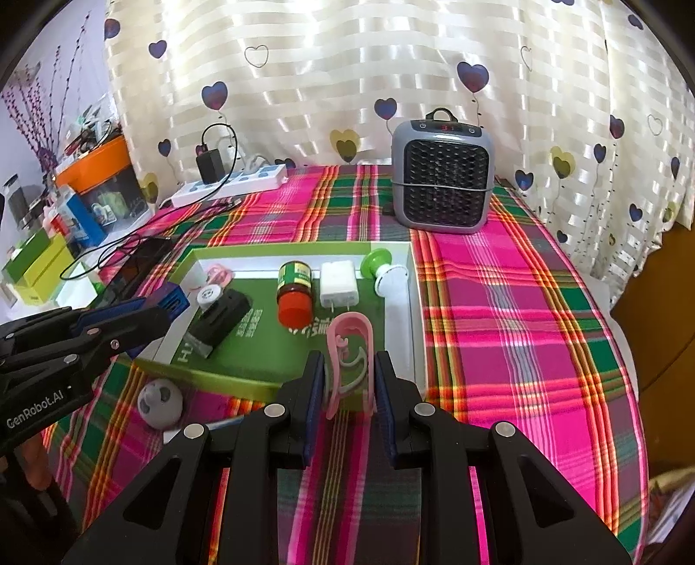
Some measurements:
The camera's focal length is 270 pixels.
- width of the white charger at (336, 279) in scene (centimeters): 3
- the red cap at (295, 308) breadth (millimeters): 27
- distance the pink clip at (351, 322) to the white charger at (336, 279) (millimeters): 108
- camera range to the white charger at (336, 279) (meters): 0.23
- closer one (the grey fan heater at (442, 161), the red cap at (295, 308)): red cap
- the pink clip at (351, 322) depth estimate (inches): 5
